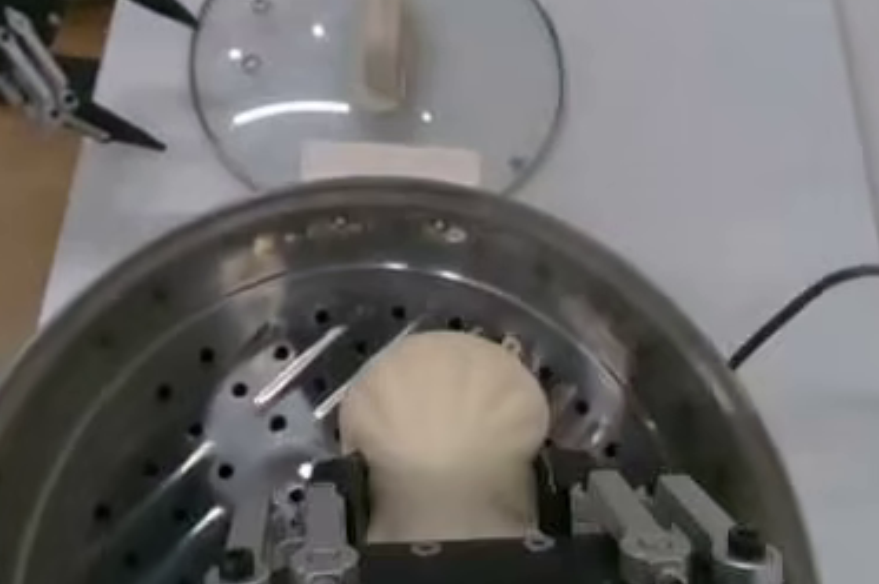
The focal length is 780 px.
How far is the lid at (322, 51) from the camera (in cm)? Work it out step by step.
Real size ≈ 26.8 cm
Opposite edges: (192, 50), (559, 54)
Apparent size = √((559 - 192)² + (54 - 50)²) = 367 px
Depth = focal length × real size / apparent size = 780 × 26.8 / 367 = 57.0 cm
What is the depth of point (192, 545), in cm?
30.9
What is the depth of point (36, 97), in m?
0.429
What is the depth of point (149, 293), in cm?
29.7
